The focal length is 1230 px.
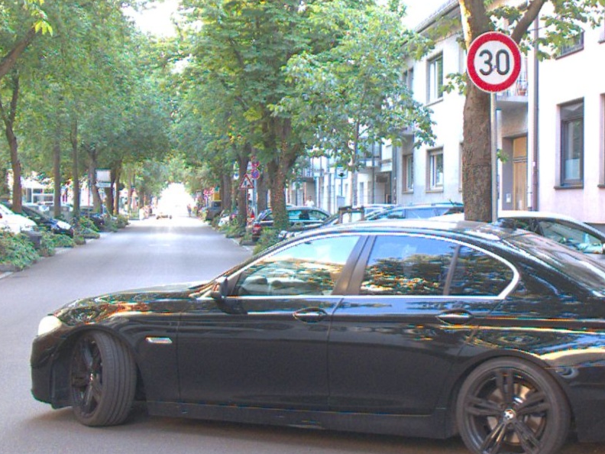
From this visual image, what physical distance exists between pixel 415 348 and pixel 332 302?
2.26 ft

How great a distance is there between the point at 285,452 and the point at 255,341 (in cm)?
75

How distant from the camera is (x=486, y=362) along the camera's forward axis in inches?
306

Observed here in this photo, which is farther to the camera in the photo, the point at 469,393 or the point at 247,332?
the point at 247,332

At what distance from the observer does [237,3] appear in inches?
1498

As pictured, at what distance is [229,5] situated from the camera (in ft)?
125

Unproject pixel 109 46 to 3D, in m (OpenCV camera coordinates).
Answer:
(-5.73, -5.12, 36.82)

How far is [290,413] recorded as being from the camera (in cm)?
806

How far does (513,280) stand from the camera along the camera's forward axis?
7.55 meters

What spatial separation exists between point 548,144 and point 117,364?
23.5 m

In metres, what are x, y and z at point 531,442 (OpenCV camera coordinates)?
(1.37, 1.23, 7.37)

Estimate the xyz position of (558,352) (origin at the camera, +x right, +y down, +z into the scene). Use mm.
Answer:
(1524, 716, 7322)

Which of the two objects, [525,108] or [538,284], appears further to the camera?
[525,108]

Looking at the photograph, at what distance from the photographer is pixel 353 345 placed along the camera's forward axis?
7.88 m

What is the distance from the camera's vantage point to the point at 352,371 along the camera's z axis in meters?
7.86

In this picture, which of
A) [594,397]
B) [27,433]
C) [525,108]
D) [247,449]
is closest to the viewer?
[594,397]

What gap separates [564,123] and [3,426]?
2304cm

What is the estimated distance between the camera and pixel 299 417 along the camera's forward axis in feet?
26.3

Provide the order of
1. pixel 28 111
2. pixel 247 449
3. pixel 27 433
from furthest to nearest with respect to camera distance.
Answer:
pixel 28 111 > pixel 27 433 > pixel 247 449

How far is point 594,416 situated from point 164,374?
2.92m

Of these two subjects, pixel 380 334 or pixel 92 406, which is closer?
pixel 380 334

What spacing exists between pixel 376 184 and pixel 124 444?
50451 mm

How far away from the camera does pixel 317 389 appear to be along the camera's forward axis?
793 centimetres
